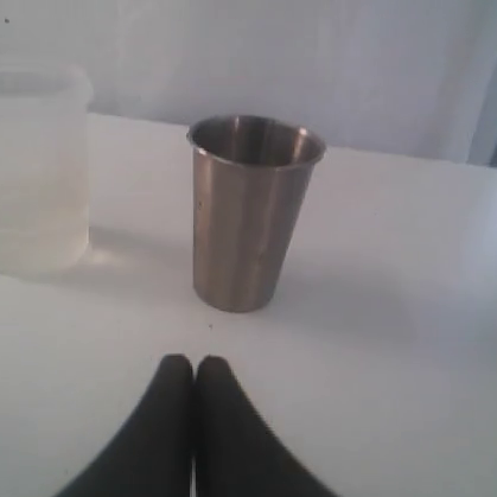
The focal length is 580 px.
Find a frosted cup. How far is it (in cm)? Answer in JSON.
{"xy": [17, 109], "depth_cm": 36.9}
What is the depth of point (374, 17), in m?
0.673
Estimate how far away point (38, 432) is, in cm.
32.0
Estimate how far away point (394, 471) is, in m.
0.315
